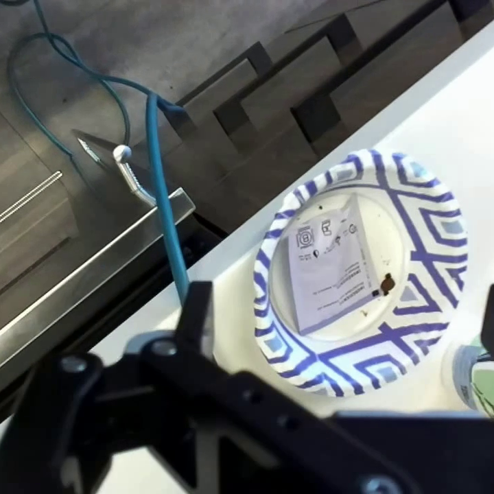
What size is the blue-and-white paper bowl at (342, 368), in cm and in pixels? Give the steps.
Actual span ≈ 14.3 cm
Edge pixels: (302, 388), (415, 162)
Span in pixels = √((415 − 302)² + (388 − 162)²) = 253 px
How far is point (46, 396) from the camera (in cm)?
9.8
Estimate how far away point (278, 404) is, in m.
0.090
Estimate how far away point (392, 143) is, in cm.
32.3
